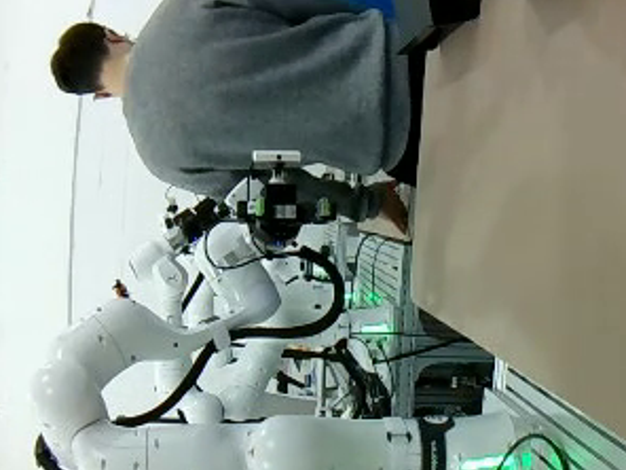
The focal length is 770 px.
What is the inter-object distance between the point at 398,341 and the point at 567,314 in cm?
147.6

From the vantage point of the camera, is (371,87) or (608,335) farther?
(371,87)

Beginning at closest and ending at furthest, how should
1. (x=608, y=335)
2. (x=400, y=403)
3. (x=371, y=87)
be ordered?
(x=608, y=335), (x=371, y=87), (x=400, y=403)

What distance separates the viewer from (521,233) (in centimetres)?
73.0

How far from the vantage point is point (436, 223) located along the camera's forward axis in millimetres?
1094

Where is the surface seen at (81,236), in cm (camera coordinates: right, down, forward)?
(-154.6, -1.6, 496.3)

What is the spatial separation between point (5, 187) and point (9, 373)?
122.6cm

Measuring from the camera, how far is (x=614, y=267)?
20.58 inches

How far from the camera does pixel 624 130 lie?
521 mm

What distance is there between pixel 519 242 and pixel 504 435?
0.419 m

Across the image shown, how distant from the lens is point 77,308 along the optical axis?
4.914m

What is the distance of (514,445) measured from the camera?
97.8cm

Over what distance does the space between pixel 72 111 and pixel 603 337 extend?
194.52 inches

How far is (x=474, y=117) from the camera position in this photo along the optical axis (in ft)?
3.076

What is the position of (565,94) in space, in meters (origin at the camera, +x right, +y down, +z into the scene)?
(0.217, -0.127, 0.641)

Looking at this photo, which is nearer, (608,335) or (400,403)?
(608,335)

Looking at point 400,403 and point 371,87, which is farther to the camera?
point 400,403

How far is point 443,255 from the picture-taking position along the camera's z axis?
1042 mm

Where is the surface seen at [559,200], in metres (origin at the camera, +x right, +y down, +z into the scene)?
(0.211, -0.032, 0.637)

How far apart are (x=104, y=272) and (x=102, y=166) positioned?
69.6 cm

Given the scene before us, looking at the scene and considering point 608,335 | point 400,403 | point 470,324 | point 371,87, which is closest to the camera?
point 608,335

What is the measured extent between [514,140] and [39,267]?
4.631 meters

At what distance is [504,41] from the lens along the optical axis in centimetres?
82.8
